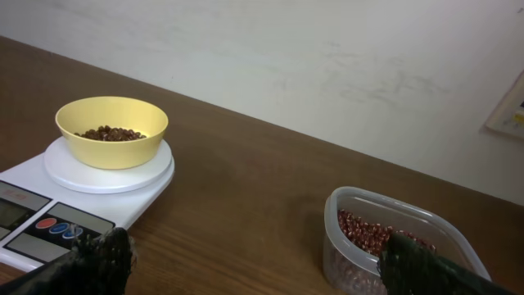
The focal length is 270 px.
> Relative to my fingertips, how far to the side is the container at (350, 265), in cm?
8.7 right
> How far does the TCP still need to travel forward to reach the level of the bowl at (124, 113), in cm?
28.4
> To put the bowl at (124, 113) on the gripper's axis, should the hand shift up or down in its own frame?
down
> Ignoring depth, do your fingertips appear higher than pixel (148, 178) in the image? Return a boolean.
false
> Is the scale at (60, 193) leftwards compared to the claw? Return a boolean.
true
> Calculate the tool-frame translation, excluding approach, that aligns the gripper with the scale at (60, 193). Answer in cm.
21.2 left, 9.0 down
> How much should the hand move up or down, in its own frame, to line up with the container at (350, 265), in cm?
13.9 down
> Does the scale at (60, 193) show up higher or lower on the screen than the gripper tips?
higher
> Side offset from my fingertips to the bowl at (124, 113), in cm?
19.1 left
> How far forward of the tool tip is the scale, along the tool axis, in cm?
16.0
